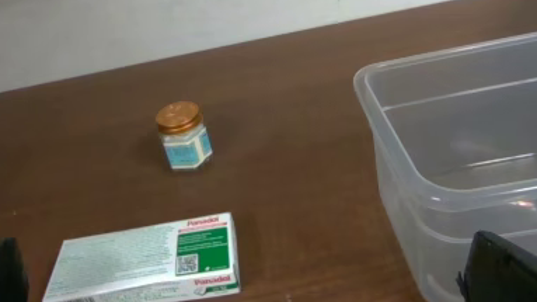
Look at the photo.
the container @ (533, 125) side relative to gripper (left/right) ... right
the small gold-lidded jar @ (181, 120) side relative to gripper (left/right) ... left
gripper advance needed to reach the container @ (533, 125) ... 21 centimetres
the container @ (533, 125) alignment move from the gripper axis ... right by 20 centimetres; down by 9 centimetres
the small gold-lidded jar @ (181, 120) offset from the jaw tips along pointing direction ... 27 centimetres
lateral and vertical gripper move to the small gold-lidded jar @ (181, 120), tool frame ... left by 6 centimetres; down by 12 centimetres
